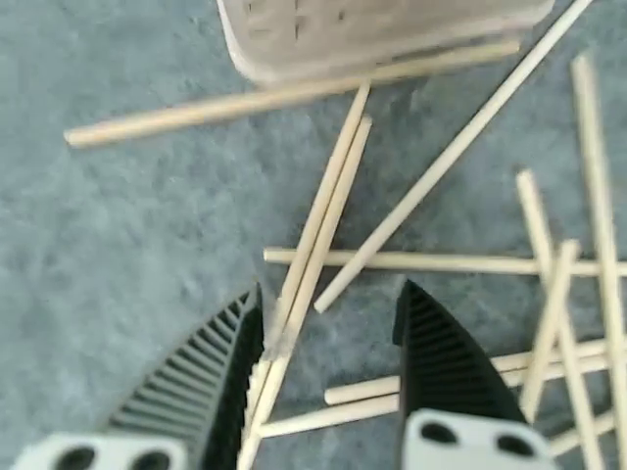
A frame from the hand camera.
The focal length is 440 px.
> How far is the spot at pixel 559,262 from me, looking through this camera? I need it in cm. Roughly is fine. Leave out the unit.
17
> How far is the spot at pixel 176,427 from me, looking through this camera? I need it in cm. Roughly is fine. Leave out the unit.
8
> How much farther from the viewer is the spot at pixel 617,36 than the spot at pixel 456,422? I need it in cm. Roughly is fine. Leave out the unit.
11
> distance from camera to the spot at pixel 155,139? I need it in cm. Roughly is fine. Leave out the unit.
18
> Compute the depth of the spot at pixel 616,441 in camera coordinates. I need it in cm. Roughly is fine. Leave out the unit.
16
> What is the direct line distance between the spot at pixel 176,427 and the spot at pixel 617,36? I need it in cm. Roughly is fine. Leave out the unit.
21
